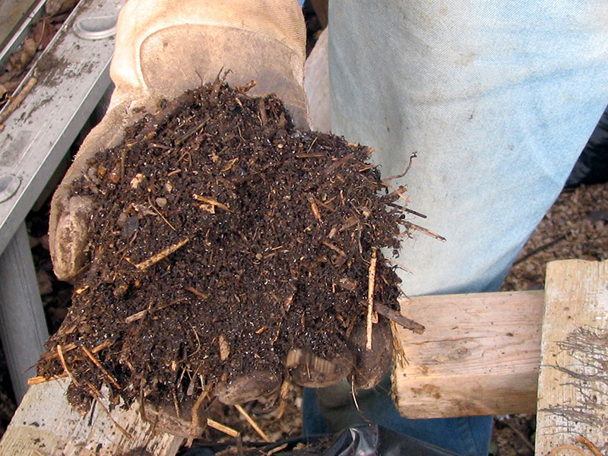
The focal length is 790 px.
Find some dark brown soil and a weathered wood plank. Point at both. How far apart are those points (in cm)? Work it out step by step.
Dark brown soil: at (221, 251), depth ≈ 45.2 cm
Weathered wood plank: at (470, 355), depth ≈ 50.1 cm
Gap in the image plane ≈ 16.7 cm
Depth gap = 50.1 - 45.2 = 4.9 cm
Distance = √(gap in the image plane² + depth gap²) = √(16.7² + 4.9²) = 17.4 cm
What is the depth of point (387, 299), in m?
0.461
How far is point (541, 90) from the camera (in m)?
0.514
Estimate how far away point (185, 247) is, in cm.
44.8
